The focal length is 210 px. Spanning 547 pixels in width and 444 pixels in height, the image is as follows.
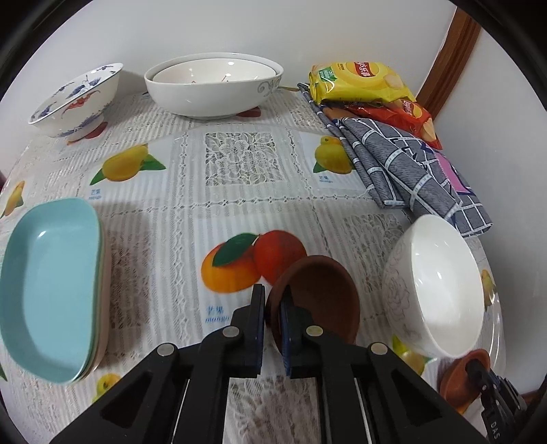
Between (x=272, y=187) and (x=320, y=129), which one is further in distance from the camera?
(x=320, y=129)

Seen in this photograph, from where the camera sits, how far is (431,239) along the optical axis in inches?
5.91

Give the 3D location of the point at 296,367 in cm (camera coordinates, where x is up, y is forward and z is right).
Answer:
(-4.6, 6.4, 0.9)

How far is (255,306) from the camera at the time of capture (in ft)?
0.32

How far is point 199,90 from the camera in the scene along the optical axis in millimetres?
171

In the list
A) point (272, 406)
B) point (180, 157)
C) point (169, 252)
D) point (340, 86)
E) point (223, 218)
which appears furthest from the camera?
point (340, 86)

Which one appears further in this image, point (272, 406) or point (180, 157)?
point (180, 157)

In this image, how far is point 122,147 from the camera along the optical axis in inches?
7.61

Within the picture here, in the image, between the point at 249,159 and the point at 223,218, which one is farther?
the point at 249,159

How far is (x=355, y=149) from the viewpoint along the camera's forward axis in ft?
0.74

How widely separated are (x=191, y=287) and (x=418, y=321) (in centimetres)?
15.4

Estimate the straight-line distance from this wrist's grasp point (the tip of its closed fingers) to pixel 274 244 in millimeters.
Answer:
48

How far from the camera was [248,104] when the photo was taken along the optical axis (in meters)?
0.22

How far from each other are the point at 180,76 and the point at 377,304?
40.6 centimetres

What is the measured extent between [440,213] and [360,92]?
240mm

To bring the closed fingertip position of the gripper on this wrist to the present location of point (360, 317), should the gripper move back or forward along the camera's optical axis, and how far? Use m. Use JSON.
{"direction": "forward", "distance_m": 0.021}

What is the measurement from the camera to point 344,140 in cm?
24.5

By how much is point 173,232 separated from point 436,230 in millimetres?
228

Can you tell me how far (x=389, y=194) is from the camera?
19.6 centimetres

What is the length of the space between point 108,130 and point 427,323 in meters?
0.47

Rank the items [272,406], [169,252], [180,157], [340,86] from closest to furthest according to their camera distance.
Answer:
[272,406] < [169,252] < [180,157] < [340,86]

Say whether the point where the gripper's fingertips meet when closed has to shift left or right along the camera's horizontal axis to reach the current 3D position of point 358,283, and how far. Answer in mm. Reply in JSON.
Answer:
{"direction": "right", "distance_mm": 75}

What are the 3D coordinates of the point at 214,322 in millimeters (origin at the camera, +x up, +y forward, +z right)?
(-58, 132, -38)

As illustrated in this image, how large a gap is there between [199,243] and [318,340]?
11.8 centimetres

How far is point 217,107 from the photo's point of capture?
20.4cm

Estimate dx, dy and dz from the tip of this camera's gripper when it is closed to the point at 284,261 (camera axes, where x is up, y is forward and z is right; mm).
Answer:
(16, 33, 11)

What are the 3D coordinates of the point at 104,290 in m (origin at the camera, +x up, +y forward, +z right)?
(-0.034, 0.100, -0.106)
